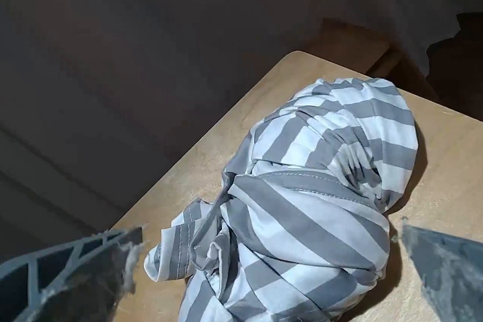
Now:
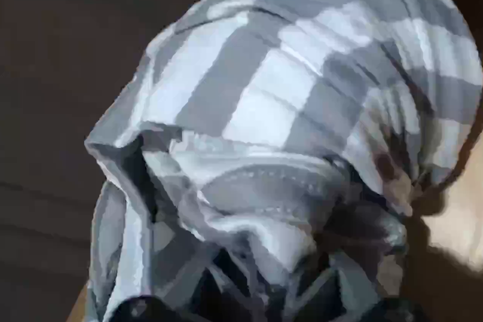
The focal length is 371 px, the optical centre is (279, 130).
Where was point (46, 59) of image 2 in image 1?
[105, 58]
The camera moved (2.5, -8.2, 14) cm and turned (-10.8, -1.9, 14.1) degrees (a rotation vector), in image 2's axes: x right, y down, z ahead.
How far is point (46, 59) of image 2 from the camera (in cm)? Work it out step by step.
In image 1: (105, 58)
Lens distortion: too large to triangulate
Estimated depth ≈ 67.7 cm
